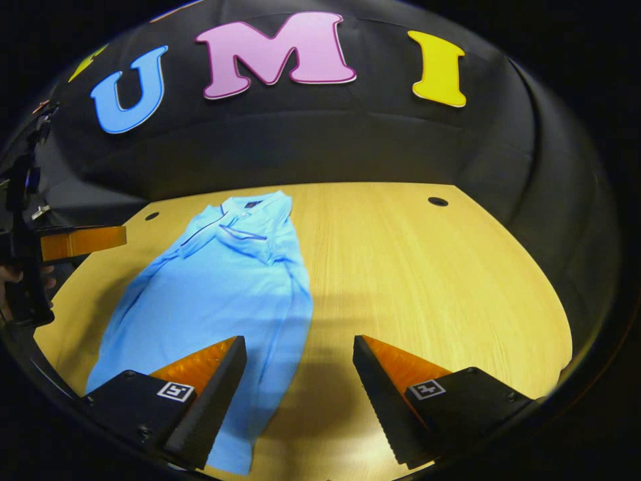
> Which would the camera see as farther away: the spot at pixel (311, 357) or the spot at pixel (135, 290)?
The spot at pixel (135, 290).
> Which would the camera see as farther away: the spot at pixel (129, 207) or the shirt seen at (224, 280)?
The spot at pixel (129, 207).
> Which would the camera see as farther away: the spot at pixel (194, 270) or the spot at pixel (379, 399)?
The spot at pixel (194, 270).
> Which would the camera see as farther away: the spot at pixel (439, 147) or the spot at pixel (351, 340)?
The spot at pixel (439, 147).
